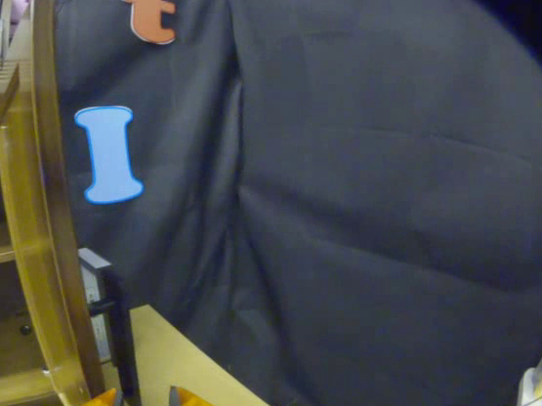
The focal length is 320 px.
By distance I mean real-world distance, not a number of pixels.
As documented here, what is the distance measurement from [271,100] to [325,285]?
2.066 ft

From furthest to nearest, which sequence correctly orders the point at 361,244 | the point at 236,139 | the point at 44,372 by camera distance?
the point at 236,139 → the point at 361,244 → the point at 44,372

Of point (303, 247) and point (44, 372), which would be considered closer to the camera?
point (44, 372)

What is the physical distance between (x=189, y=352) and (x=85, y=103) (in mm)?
821

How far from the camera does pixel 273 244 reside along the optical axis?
100.7 centimetres

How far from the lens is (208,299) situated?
109.9cm

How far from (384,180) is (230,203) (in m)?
0.547

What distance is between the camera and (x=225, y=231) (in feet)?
3.596

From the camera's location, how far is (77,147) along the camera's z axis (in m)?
0.737

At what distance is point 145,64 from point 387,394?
4.438 feet

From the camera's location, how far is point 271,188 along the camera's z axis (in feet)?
3.225

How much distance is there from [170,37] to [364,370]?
52.07 inches

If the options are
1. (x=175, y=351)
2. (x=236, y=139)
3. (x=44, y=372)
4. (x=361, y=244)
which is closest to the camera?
(x=44, y=372)

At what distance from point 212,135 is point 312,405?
1144mm

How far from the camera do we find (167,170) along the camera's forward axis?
0.912 meters

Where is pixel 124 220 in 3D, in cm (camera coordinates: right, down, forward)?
(-43.7, 5.2, 86.6)

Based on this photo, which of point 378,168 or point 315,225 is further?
point 315,225

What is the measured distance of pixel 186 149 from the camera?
3.049 ft

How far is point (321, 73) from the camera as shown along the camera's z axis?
0.791 meters

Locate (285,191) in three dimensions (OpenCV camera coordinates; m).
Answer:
(0.046, -0.039, 0.949)

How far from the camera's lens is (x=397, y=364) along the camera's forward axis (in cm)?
75.2

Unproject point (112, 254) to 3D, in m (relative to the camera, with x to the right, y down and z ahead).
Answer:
(-0.479, 0.172, 0.851)
